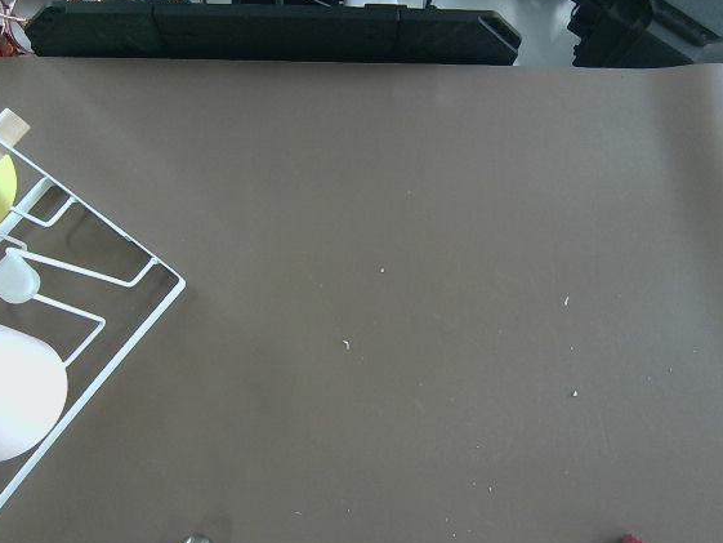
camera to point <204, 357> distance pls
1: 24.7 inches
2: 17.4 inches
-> 2
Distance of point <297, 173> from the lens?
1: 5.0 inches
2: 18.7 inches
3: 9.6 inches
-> 2
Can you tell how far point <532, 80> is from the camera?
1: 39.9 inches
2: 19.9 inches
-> 2
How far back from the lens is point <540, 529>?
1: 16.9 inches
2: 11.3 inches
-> 1
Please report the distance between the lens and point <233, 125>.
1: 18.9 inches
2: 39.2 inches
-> 1
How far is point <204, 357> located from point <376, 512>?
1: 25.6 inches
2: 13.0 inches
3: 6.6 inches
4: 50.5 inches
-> 3
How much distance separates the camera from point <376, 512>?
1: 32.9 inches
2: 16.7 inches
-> 2
